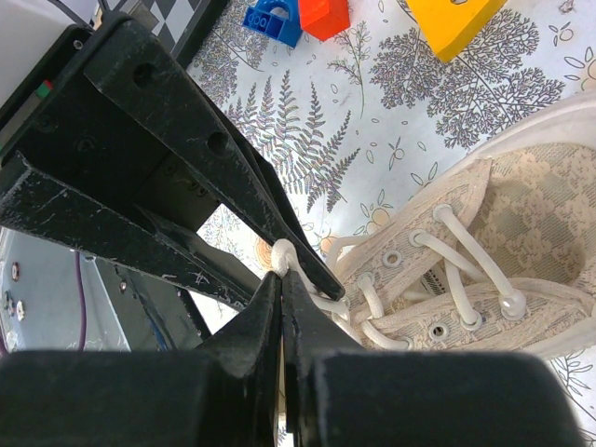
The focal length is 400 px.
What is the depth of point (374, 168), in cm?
26.6
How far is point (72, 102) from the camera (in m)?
0.122
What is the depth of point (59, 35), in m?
0.122
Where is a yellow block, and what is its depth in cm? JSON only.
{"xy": [450, 20], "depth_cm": 21.9}
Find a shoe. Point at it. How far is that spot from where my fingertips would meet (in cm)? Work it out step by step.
Where the fingertips would meet: at (282, 277), depth ~ 14.9 cm
Shoe: at (518, 261), depth ~ 18.0 cm
Ahead = object depth - fingertip depth = 18.0 - 14.9 = 3.1 cm
Right of the fingertips ~ 10.6 cm
Down from the fingertips ~ -0.3 cm
Distance = sqrt(ahead**2 + right**2 + down**2) = sqrt(3.1**2 + 10.6**2 + (-0.3)**2) = 11.0 cm
